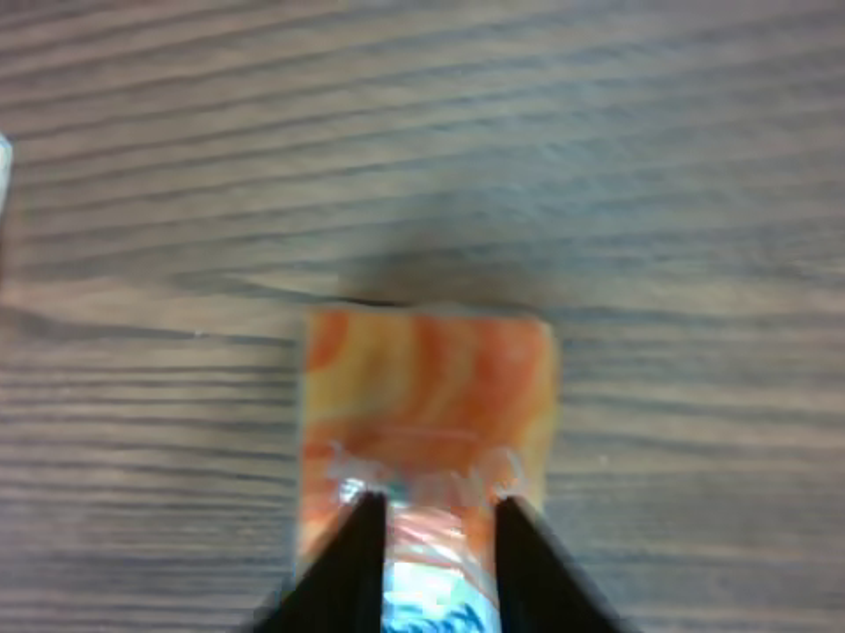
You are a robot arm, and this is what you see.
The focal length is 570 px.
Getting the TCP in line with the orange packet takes 0 cm to the left and 1 cm up.
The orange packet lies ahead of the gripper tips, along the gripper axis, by 3 cm.
